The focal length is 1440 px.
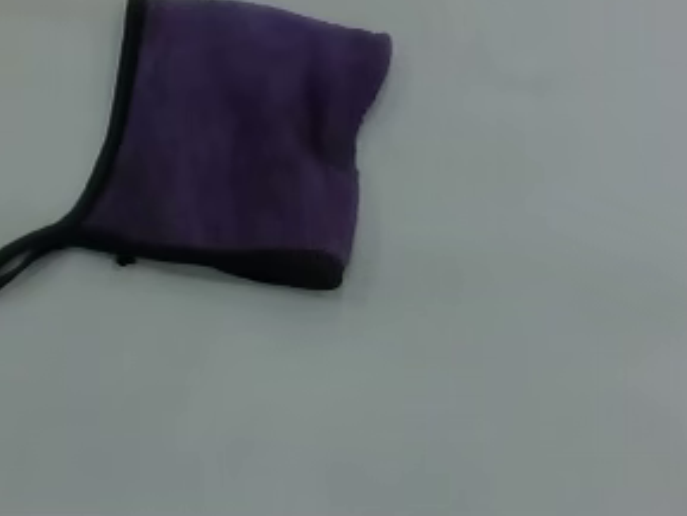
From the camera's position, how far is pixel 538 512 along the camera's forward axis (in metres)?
0.517

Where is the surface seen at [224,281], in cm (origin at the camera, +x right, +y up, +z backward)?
(-4.6, -0.9, -55.9)

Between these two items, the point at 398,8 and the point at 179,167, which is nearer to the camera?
the point at 179,167

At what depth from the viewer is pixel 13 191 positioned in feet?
1.885

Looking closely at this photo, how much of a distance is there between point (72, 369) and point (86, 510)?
57 millimetres

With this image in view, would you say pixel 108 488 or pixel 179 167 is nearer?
pixel 108 488

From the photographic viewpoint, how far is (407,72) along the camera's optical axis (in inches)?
24.42

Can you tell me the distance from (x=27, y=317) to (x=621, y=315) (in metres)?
0.227

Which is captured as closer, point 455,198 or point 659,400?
point 659,400

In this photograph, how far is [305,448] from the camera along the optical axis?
1.718ft

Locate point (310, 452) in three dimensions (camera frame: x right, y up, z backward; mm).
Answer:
(-12, -71, -523)

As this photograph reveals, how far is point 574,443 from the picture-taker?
533 millimetres

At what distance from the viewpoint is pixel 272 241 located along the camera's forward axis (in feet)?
1.819

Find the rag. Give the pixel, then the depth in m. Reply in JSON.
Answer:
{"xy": [234, 143], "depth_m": 0.577}

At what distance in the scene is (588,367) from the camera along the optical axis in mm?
550

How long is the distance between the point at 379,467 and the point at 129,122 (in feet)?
0.569

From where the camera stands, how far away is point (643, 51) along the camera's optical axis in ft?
2.082

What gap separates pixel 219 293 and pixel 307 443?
2.81 inches
